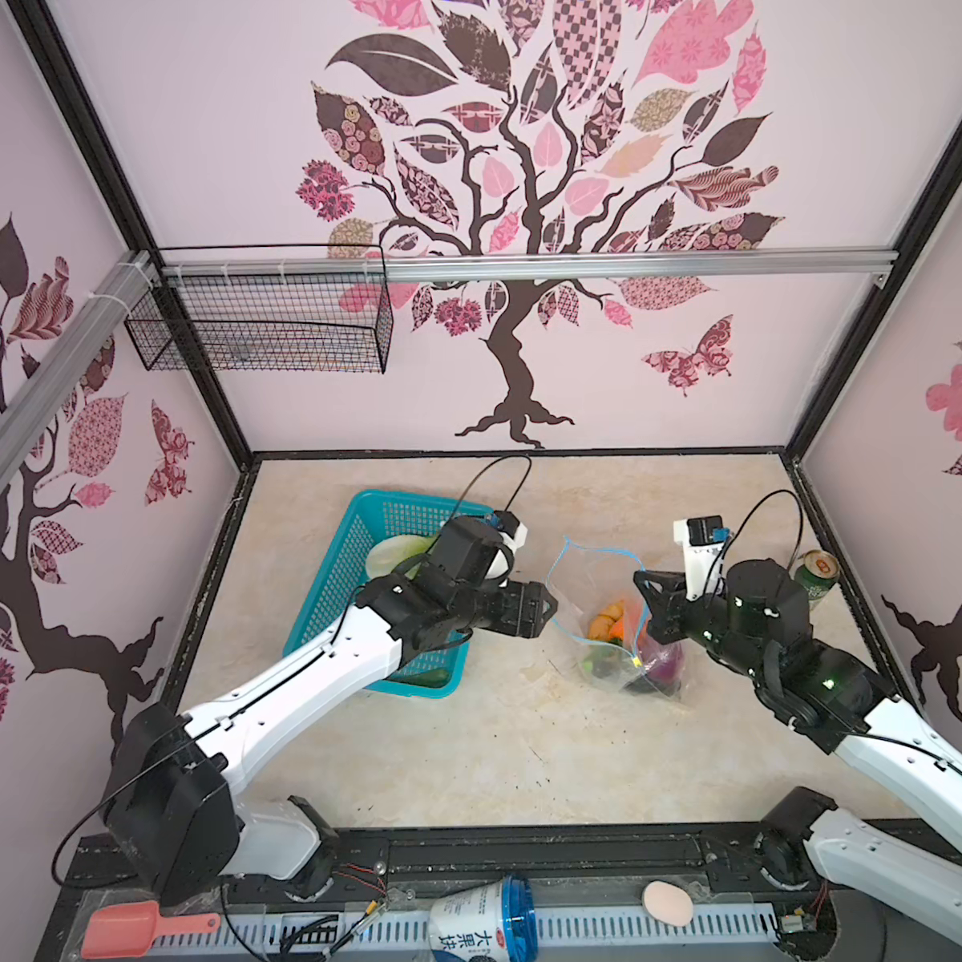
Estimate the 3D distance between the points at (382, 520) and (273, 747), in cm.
61.9
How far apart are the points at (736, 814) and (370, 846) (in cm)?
50.6
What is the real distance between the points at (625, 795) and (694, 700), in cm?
17.4
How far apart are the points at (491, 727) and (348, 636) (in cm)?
43.7
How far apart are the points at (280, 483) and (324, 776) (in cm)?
61.0
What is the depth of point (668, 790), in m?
0.82
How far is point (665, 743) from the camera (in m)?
0.87
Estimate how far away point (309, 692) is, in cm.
47.8
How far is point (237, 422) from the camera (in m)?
1.20
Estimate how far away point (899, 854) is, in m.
0.57
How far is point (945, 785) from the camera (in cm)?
46.0
